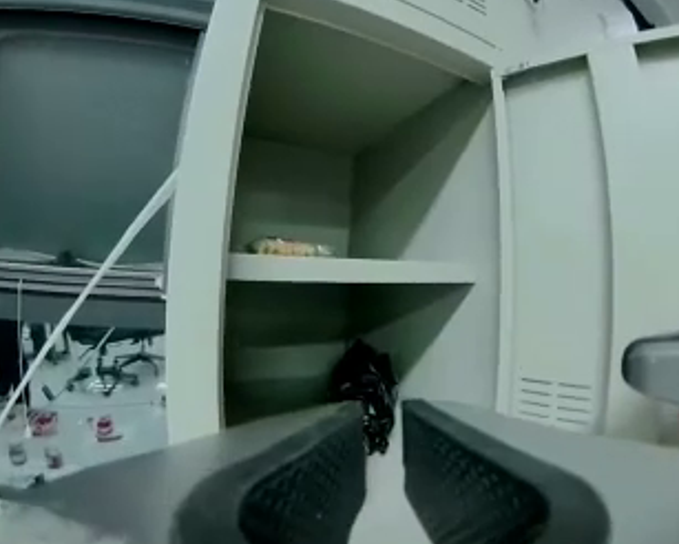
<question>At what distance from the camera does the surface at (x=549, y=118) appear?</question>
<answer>~0.260 meters.</answer>
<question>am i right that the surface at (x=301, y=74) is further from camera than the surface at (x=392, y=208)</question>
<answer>No.</answer>
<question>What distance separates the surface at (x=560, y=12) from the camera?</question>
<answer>~0.349 meters.</answer>
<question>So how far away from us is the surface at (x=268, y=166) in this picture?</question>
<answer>~0.586 meters.</answer>
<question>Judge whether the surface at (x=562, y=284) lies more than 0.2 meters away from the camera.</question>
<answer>Yes.</answer>
